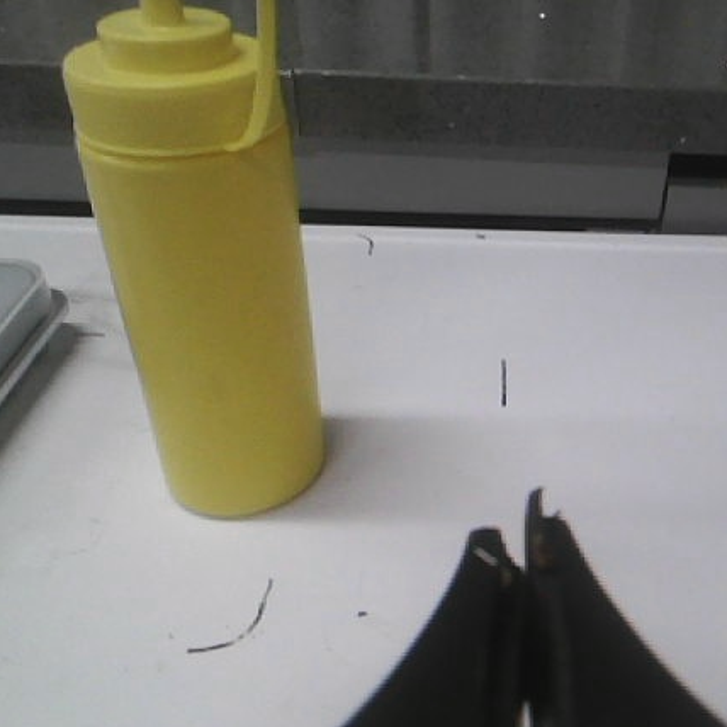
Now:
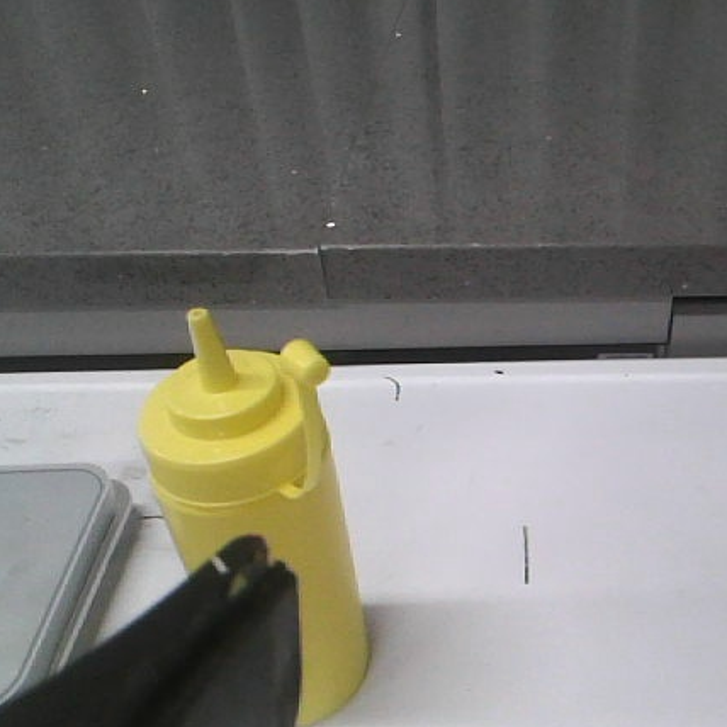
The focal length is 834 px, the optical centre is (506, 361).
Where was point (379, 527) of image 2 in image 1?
[343, 353]
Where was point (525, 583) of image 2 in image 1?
[502, 406]
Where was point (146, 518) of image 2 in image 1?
[84, 335]
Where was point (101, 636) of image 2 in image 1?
[17, 430]
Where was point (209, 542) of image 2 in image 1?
[138, 212]
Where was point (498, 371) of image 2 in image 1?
[480, 235]
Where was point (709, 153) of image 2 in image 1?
[709, 34]
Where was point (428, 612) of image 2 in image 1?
[393, 425]
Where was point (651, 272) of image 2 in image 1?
[648, 122]
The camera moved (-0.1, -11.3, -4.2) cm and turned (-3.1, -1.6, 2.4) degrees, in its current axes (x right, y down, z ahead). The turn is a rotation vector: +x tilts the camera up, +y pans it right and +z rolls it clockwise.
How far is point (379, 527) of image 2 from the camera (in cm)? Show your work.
Same point in image 1: (343, 353)
Lens distortion: small
Corrected for the turn = (343, 353) rotated by (3.1, 1.6, -2.4) degrees = (366, 314)
Parallax in y = 314 - 527 = -213 px
Pixels from centre = 314 - 361 = -47 px
Depth = (focal length × move down - pixels from centre × move ahead) / parallax = (834 × (-11.3) - (-47) × (-4.2)) / (-213) = (-9424.2 - 197.4) / (-213) = -9621.6 / (-213) = 45.2 cm
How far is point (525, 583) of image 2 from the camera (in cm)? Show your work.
Same point in image 1: (502, 406)
Lens distortion: small
Corrected for the turn = (502, 406) rotated by (3.1, 1.6, -2.4) degrees = (526, 360)
Parallax in y = 360 - 583 = -223 px
Pixels from centre = 360 - 361 = -1 px
Depth = (focal length × move down - pixels from centre × move ahead) / parallax = (834 × (-11.3) - (-1) × (-4.2)) / (-223) = (-9424.2 - 4.2) / (-223) = -9428.4 / (-223) = 42.3 cm
